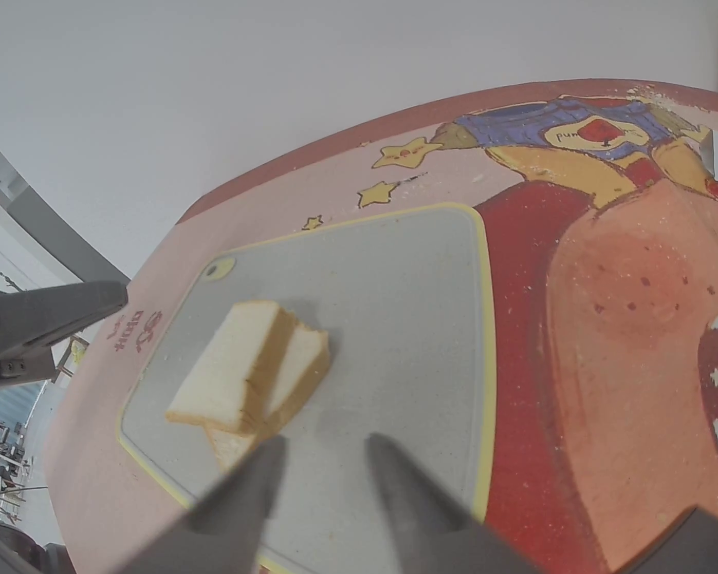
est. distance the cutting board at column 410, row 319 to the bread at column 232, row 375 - 8.5 cm
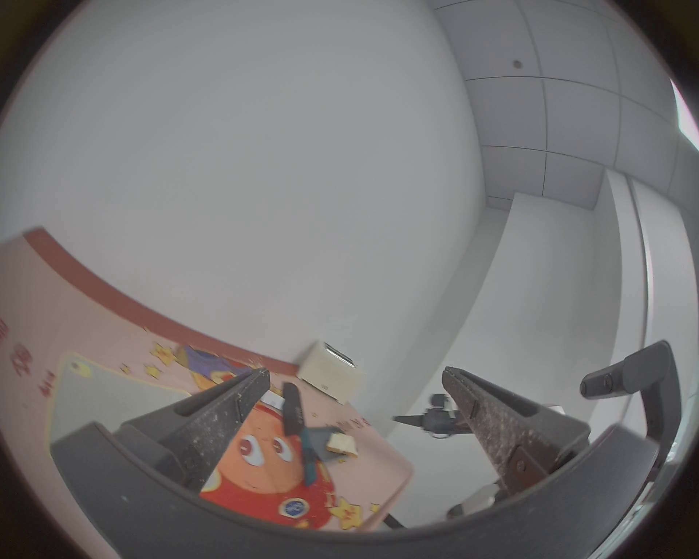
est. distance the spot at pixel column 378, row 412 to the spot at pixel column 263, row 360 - 119.9 cm
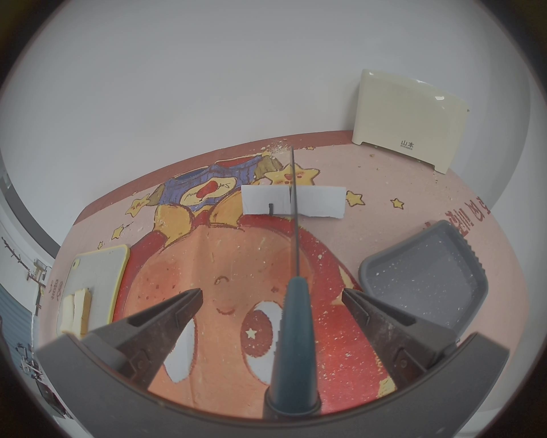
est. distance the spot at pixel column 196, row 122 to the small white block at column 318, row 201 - 33.1 cm
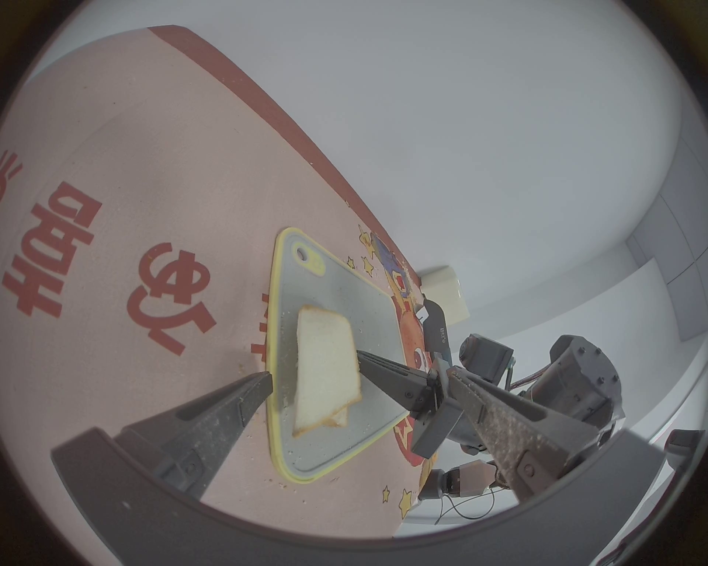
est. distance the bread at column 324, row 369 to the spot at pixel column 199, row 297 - 8.3 cm
